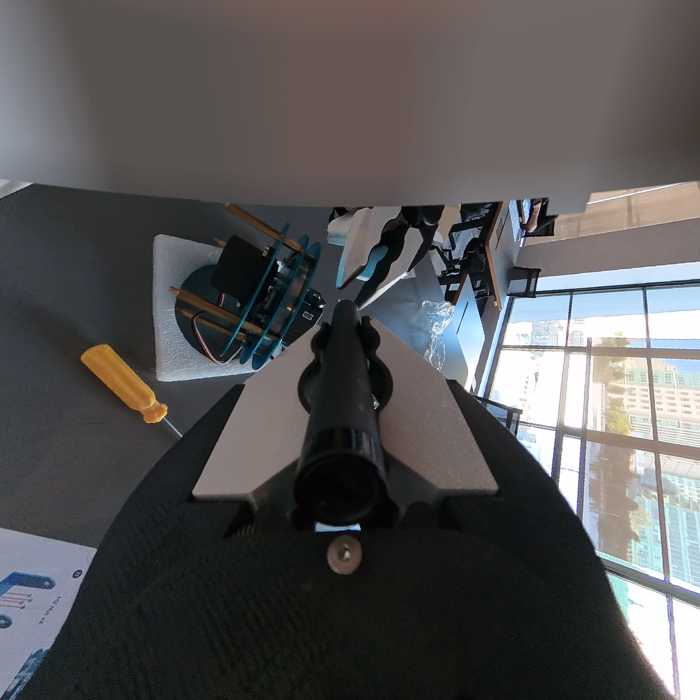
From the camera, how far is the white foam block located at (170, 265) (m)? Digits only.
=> 0.234
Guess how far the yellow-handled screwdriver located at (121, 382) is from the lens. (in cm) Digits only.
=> 20.9
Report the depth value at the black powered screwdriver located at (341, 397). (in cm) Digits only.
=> 6.5
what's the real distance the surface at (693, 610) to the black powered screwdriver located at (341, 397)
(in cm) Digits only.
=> 378.3
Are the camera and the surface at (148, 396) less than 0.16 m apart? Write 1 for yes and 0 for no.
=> 0
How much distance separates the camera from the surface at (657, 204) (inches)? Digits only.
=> 180.7
